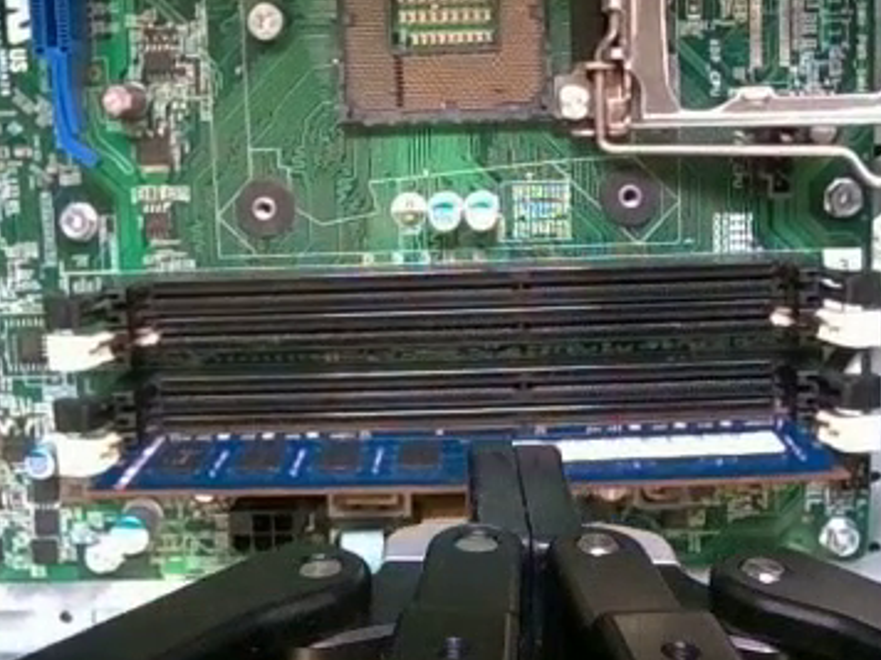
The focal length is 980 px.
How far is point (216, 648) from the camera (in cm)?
9.6
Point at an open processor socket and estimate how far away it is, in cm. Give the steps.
Position in the image: (444, 16)
Endpoints: (342, 18), (543, 18)
Apparent size = 543 − 342 = 201 px
Actual size ≈ 4.0 cm
Distance = focal length × actual size ÷ apparent size = 980 × 4.0 ÷ 201 = 19.5 cm
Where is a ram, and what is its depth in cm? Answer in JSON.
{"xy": [295, 458], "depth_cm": 18.8}
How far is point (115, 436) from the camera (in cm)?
19.3
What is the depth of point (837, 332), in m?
0.186
